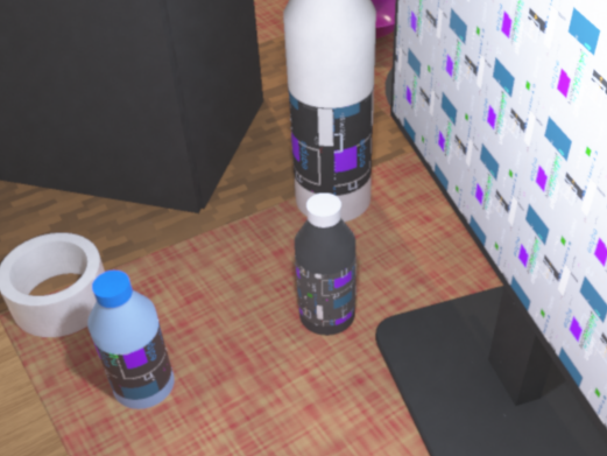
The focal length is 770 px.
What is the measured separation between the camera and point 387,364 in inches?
28.45

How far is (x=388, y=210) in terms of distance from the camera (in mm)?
889

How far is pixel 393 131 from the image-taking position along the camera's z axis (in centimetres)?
99.8

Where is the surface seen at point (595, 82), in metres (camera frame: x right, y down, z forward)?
(0.167, -0.083, 0.441)

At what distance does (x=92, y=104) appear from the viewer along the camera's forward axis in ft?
2.72

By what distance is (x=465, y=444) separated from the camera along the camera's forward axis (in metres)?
0.65

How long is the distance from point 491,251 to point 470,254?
0.20 m

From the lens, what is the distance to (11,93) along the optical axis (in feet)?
2.79

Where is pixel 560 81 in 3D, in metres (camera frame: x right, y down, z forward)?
(0.159, -0.090, 0.476)

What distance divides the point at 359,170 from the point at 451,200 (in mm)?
168

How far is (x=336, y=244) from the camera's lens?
68.6cm

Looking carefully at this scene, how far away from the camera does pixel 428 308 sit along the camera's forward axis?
2.513 ft
